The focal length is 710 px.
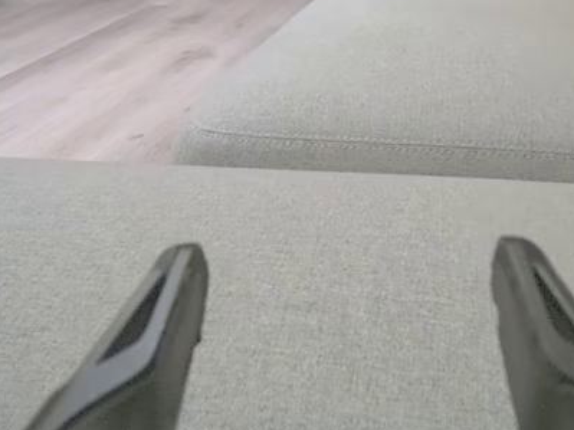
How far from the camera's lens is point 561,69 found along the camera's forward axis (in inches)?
27.47

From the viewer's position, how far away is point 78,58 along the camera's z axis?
2200 mm

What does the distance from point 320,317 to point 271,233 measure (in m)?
0.08

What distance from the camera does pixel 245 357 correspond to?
285 millimetres

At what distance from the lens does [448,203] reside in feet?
1.35

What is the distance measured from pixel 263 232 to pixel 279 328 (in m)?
0.09

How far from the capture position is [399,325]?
29.6 cm

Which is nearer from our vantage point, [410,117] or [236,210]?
[236,210]

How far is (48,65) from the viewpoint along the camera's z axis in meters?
2.15

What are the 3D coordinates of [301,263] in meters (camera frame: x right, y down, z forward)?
(0.007, 0.024, 0.346)

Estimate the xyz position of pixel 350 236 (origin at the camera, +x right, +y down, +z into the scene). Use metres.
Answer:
(0.034, 0.011, 0.372)

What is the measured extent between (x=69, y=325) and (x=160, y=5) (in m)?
2.76

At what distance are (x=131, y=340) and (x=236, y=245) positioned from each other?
10.97 inches

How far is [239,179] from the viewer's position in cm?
46.9

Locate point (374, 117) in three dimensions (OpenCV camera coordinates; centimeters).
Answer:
(8.0, -8.9, 64.2)

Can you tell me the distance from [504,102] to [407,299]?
379 mm

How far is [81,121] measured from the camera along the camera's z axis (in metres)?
1.70

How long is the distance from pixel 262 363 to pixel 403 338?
58 millimetres

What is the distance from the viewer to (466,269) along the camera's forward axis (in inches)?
13.19

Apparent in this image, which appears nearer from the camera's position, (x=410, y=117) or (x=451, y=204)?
(x=451, y=204)
